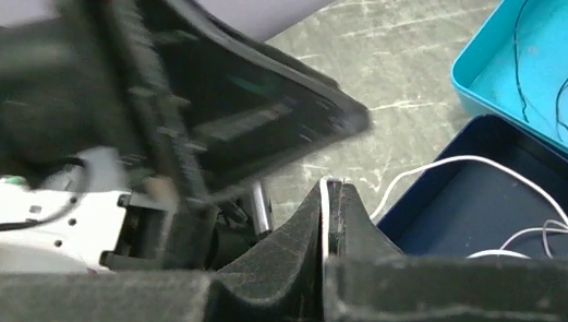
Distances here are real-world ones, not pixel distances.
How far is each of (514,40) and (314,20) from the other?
0.252 meters

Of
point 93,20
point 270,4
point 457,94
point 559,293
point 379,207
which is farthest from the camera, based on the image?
point 270,4

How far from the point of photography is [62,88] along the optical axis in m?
0.182

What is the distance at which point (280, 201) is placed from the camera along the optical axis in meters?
0.520

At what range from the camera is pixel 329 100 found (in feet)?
0.647

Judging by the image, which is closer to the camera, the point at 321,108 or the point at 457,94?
the point at 321,108

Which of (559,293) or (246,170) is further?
(246,170)

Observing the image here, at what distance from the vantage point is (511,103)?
413 mm

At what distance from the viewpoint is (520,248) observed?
370mm

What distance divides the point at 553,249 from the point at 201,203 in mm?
304

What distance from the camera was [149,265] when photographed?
38.6cm

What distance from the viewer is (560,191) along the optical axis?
36.6 centimetres

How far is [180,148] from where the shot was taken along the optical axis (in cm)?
17.4

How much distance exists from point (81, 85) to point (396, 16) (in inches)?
16.54

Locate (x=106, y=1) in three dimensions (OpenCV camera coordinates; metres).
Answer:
(-0.058, -0.052, 0.162)

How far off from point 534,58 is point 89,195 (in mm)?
409

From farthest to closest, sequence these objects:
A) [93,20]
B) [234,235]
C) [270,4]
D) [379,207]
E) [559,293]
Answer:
1. [270,4]
2. [234,235]
3. [379,207]
4. [93,20]
5. [559,293]

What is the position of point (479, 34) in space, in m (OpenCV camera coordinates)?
(0.174, -0.113, 0.398)

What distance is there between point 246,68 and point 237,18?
446 millimetres

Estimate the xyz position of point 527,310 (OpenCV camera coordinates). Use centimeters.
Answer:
(1.6, 1.0, 3.0)

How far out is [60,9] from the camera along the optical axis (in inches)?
6.43

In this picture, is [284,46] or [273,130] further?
[284,46]

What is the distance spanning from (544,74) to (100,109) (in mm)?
386
